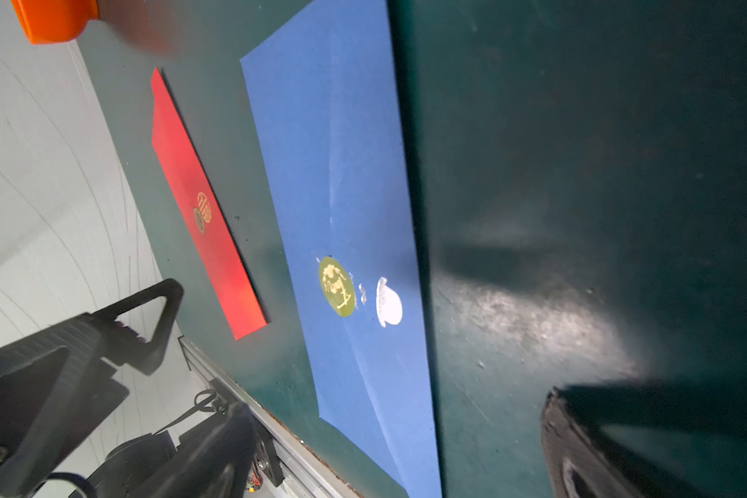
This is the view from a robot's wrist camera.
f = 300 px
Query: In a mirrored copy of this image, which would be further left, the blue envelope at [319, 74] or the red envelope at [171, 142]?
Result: the blue envelope
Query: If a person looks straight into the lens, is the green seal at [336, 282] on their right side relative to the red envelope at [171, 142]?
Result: no
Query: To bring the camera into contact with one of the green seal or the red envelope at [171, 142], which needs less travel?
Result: the green seal
